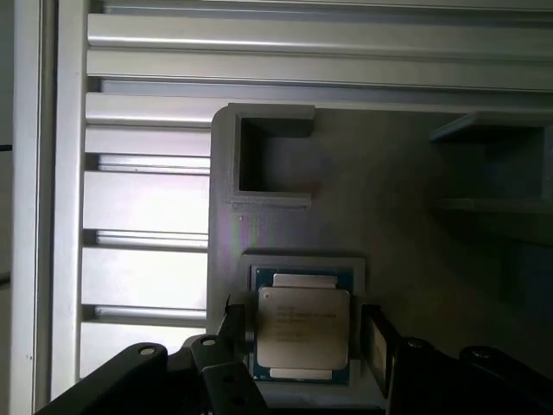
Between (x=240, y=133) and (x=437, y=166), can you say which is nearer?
(x=240, y=133)

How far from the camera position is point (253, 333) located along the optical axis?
0.514ft

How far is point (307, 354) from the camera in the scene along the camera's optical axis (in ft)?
0.51

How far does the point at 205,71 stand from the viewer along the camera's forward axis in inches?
6.84

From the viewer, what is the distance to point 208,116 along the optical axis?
6.86 inches

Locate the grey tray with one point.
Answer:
(389, 199)

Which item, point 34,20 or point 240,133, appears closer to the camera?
point 240,133

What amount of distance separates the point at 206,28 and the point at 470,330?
203 millimetres

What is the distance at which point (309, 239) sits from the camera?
0.552 ft

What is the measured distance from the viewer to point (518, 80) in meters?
0.17

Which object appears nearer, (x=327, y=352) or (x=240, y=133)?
(x=240, y=133)

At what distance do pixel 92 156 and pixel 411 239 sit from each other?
169 millimetres

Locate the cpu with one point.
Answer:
(302, 332)

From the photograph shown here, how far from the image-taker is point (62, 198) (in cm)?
17.7

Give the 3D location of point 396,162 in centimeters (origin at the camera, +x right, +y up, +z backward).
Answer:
(5.8, 2.4, -16.7)

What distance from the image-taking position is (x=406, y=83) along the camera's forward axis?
172 mm

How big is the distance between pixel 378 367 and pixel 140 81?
0.17m

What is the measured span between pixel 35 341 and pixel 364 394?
172 millimetres

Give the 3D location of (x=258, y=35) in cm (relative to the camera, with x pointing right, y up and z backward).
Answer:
(-0.9, 8.9, -17.3)
